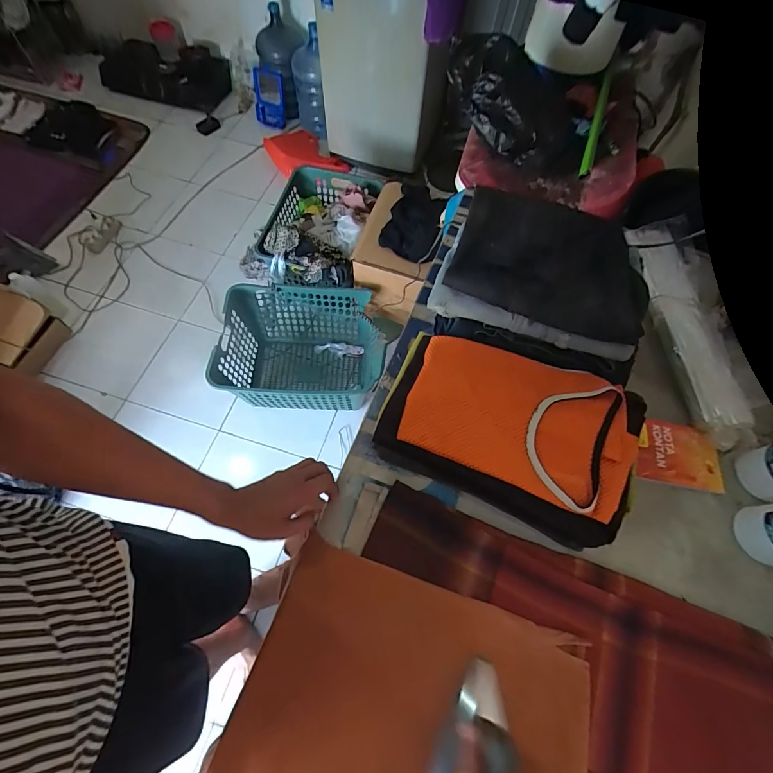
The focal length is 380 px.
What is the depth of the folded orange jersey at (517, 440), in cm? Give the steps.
Opposite edges: (414, 380), (634, 465)
Actual span ≈ 32.6 cm
Span in pixels = sqrt((634 - 414)^2 + (465 - 380)^2) = 236 px
Depth = focal length * actual span / span in pixels = 380 * 32.6 / 236 = 52.5 cm
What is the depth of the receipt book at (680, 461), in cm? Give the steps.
Opposite edges: (636, 464), (724, 481)
Actual span ≈ 14.7 cm
Span in pixels = sqrt((724 - 636)^2 + (481 - 464)^2) = 90 px
Depth = focal length * actual span / span in pixels = 380 * 14.7 / 90 = 62.1 cm
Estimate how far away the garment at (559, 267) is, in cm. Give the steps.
Opposite edges: (459, 237), (649, 298)
Actual span ≈ 28.4 cm
Span in pixels = sqrt((649 - 459)^2 + (298 - 237)^2) = 200 px
Depth = focal length * actual span / span in pixels = 380 * 28.4 / 200 = 54.0 cm
